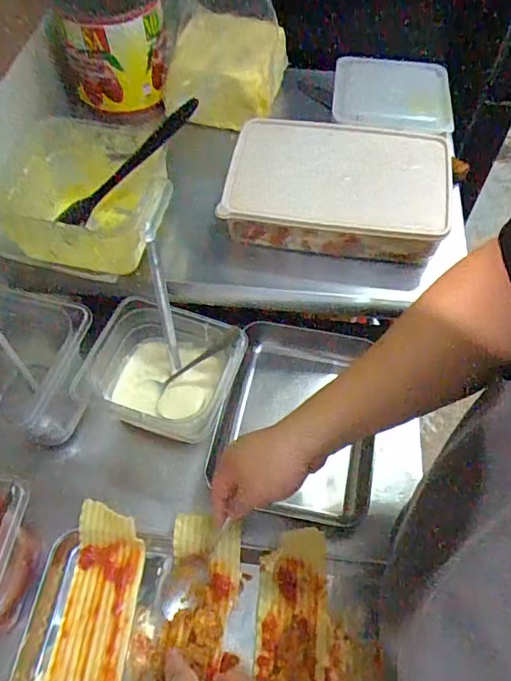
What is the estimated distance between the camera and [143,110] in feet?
2.514

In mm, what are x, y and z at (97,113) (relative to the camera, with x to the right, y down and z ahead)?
(-238, -342, 771)

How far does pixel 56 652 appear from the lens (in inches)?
20.41

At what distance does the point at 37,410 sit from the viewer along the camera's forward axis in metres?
0.620

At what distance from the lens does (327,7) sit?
66.3cm

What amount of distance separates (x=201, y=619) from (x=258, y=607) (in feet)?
0.222

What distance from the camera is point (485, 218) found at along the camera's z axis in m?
1.728

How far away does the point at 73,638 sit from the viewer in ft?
1.723

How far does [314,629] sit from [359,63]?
839 millimetres

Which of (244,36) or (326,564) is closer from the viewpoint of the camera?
(326,564)

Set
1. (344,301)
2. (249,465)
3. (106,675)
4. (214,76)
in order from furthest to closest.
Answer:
(214,76) > (344,301) > (106,675) > (249,465)

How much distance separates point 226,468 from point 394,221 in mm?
440

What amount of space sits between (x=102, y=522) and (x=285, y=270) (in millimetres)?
377

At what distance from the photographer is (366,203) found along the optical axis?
27.28 inches

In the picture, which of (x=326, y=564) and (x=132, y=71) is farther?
(x=132, y=71)

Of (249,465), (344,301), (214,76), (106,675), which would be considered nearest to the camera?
(249,465)

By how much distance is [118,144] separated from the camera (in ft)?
2.110

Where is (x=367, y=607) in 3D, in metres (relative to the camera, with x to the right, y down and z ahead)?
(0.124, 0.296, 0.542)

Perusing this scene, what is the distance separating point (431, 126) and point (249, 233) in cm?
34.0

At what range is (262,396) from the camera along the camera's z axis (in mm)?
691

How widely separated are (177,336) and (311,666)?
0.416 metres

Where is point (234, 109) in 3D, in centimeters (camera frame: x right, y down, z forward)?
(-3.0, -34.1, 75.0)

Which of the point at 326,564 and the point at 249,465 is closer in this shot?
the point at 249,465
